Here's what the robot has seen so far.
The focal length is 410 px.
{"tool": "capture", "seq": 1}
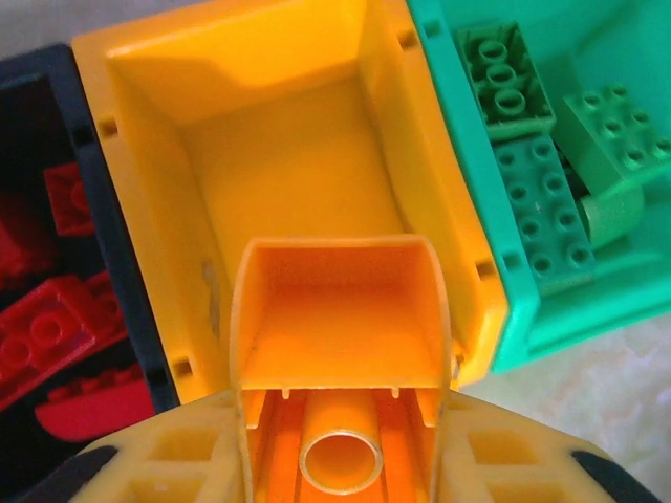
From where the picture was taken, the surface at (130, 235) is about 0.144 m away.
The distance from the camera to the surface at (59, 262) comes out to 0.215 m.
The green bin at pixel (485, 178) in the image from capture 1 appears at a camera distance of 0.149 m.
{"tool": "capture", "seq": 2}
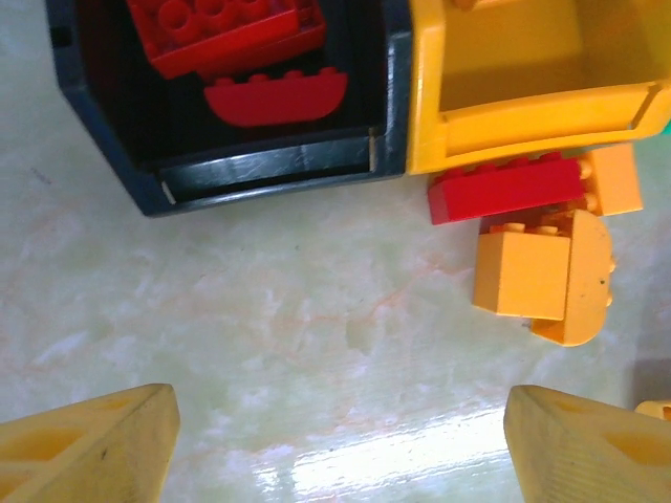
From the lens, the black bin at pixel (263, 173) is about 0.179 m away.
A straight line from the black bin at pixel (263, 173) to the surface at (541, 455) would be 0.143 m long.
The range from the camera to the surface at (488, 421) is 0.219 m.
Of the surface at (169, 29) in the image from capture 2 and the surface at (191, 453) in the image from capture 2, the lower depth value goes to the surface at (169, 29) in the image from capture 2.
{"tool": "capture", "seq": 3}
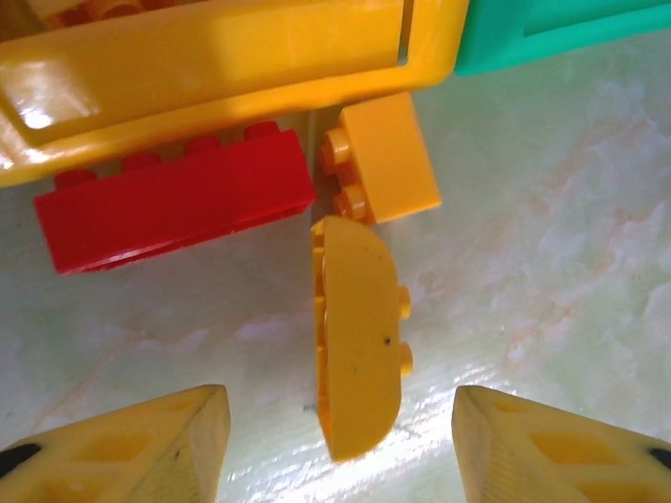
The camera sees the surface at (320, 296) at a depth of 0.110 m.
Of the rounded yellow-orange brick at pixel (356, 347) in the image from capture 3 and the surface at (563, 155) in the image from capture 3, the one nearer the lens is the rounded yellow-orange brick at pixel (356, 347) in the image from capture 3.
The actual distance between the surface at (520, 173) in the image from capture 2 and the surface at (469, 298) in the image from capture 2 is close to 0.070 m.
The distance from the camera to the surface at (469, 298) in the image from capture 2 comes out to 0.219 m.
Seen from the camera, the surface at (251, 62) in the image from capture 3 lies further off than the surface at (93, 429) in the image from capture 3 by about 0.025 m.
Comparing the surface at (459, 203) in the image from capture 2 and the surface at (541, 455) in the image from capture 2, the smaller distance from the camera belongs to the surface at (541, 455) in the image from capture 2.
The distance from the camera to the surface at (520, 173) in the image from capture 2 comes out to 0.188 m.
